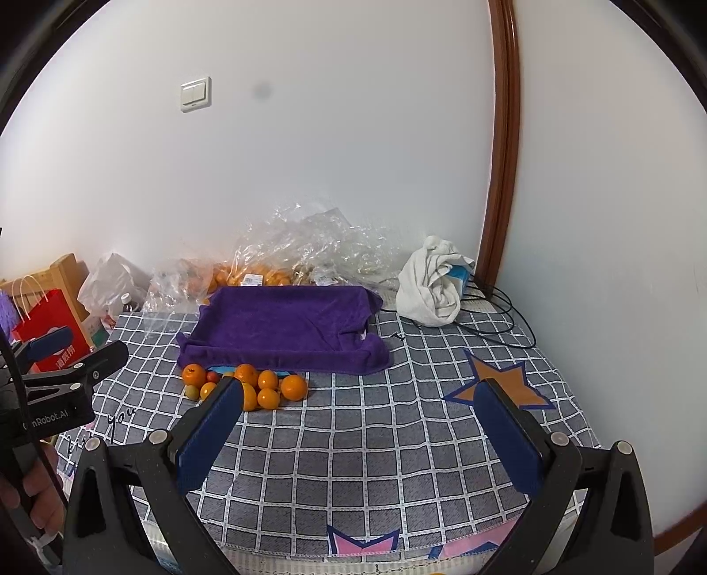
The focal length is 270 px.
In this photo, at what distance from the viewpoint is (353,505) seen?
0.251 metres

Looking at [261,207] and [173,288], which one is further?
[261,207]

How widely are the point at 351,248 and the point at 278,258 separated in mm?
185

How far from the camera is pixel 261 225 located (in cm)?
63.0

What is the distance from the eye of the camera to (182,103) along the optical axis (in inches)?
17.65

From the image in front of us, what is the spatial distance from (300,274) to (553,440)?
621 mm

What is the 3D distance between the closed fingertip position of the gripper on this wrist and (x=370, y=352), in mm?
297

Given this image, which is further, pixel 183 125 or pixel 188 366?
pixel 183 125

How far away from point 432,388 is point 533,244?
0.437 metres

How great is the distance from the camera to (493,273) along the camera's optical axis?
0.731 meters

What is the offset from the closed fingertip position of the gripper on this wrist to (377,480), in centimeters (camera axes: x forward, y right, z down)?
(14.8, 2.1, 17.9)

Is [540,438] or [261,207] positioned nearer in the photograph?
[540,438]

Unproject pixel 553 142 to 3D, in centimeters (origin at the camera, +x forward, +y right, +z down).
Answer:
(40.6, 42.7, -35.0)

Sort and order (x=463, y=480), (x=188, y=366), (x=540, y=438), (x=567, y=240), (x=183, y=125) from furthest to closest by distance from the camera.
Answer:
1. (x=183, y=125)
2. (x=567, y=240)
3. (x=188, y=366)
4. (x=463, y=480)
5. (x=540, y=438)

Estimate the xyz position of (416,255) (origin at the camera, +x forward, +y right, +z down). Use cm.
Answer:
(58.5, 12.6, -10.1)

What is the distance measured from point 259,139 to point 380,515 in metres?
0.758

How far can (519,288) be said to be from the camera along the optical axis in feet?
2.027

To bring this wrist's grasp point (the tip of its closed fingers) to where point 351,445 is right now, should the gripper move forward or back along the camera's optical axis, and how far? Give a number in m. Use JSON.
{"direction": "forward", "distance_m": 0.186}

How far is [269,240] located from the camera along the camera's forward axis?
0.652 meters

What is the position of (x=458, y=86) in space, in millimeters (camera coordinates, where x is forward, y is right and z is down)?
(503, 254, -549)

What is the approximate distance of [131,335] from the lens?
45.5 cm

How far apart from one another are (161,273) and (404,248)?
0.625 meters

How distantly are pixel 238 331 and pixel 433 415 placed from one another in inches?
15.09

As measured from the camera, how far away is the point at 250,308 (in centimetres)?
56.3

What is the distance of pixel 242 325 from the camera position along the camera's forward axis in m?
0.513

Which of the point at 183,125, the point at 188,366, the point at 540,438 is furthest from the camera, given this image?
the point at 183,125

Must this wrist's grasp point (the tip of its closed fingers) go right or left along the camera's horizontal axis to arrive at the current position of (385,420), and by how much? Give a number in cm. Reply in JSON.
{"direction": "right", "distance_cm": 3.6}
